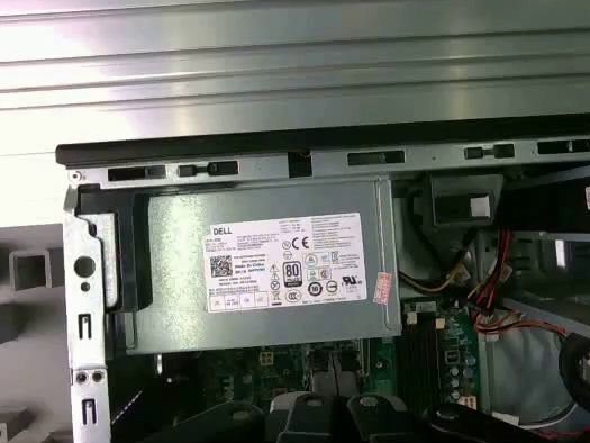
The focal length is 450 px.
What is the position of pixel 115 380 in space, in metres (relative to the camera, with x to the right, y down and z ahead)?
(-0.084, 0.074, 0.209)

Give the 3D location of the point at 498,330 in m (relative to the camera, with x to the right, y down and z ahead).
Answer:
(0.159, 0.085, 0.343)

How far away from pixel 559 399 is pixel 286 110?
32.9cm

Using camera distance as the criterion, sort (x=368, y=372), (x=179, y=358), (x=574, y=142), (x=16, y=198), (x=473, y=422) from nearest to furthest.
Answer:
(x=473, y=422), (x=574, y=142), (x=179, y=358), (x=368, y=372), (x=16, y=198)

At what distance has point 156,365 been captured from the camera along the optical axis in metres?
0.28

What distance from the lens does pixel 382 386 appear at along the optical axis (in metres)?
0.35

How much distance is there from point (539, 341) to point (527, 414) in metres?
0.06

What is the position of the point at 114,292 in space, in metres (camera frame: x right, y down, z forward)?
(-0.082, 0.032, 0.203)

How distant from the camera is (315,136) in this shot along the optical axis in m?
0.21

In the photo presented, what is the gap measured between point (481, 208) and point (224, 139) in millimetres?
130

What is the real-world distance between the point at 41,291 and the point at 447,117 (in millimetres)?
370

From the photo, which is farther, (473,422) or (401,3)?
(401,3)

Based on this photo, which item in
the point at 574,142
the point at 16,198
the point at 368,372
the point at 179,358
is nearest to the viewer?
the point at 574,142

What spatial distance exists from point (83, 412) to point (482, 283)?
0.858ft

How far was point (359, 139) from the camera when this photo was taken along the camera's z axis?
0.21m

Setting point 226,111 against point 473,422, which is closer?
point 473,422

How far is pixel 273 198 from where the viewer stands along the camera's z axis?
0.706ft

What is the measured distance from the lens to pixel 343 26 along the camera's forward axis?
37.7 centimetres

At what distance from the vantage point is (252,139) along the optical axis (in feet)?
0.67

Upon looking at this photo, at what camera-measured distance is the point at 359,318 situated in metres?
0.21

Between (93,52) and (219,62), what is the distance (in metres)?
0.11

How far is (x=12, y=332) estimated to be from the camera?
1.191ft

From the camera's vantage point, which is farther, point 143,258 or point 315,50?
point 315,50
